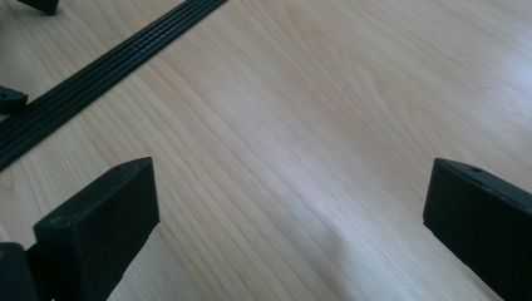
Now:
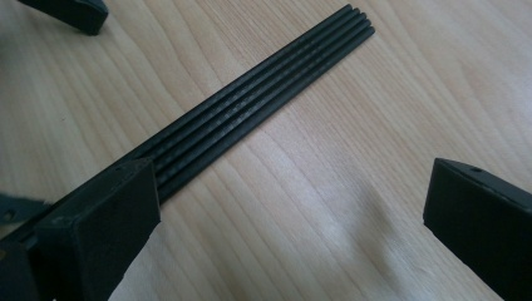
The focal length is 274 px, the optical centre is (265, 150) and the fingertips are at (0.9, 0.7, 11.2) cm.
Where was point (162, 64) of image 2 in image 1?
[97, 27]
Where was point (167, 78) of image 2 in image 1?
[100, 34]
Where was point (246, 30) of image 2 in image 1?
[152, 4]
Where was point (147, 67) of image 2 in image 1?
[88, 30]
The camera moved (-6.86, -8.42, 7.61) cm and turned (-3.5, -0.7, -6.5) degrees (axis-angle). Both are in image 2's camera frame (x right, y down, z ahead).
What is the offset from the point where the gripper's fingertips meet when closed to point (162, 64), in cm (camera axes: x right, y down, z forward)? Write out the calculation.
In image 1: (97, 27)
Lens distortion: small
With the camera's turn undone = (97, 27) rotated by (3.5, 0.7, 6.5) degrees = (113, -11)
Parallax in y = -11 - 64 = -75 px
Pixels from centre = -11 - 150 = -161 px
Depth = (focal length * move down - pixels from centre * move ahead) / parallax = (274 * (-8.42) - (-161) * 7.61) / (-75) = (-2307.08 - (-1225.21)) / (-75) = -1081.87 / (-75) = 14.4 cm
Right of the camera = (x - centre x) * depth / focal length = (162 - 265) * 14.4 / 274 = -5.4 cm
Down from the camera = (y - centre y) * depth / focal length = (64 - 150) * 14.4 / 274 = -4.5 cm
Offset = (right, down, depth) - fingertips = (-5.4, -4.5, 14.4) - (0.9, 0.7, 11.2) = (-6.3, -5.2, 3.2) cm
Between the fingers? no
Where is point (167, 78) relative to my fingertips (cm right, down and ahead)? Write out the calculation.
In image 1: (100, 34)
Lens distortion: small
With the camera's turn undone = (100, 34) rotated by (3.5, 0.7, 6.5) degrees = (115, -4)
Parallax in y = -4 - 78 = -82 px
Pixels from centre = -4 - 150 = -154 px
Depth = (focal length * move down - pixels from centre * move ahead) / parallax = (274 * (-8.42) - (-154) * 7.61) / (-82) = (-2307.08 - (-1171.94)) / (-82) = -1135.14 / (-82) = 13.8 cm
Right of the camera = (x - centre x) * depth / focal length = (167 - 265) * 13.8 / 274 = -4.9 cm
Down from the camera = (y - centre y) * depth / focal length = (78 - 150) * 13.8 / 274 = -3.6 cm
Offset = (right, down, depth) - fingertips = (-4.9, -3.6, 13.8) - (0.9, 0.7, 11.2) = (-5.8, -4.3, 2.6) cm
Between the fingers? no
